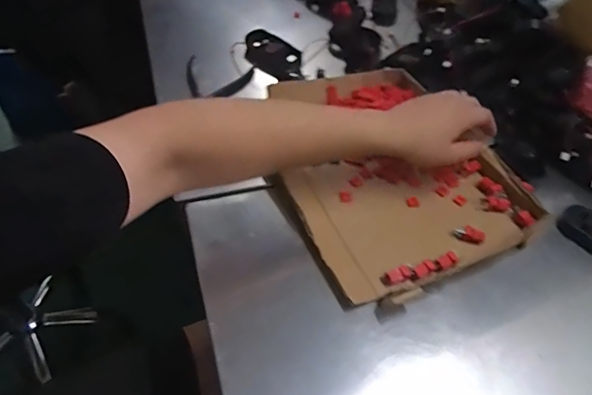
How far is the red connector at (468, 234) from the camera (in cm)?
50.2
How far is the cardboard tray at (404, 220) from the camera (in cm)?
56.6
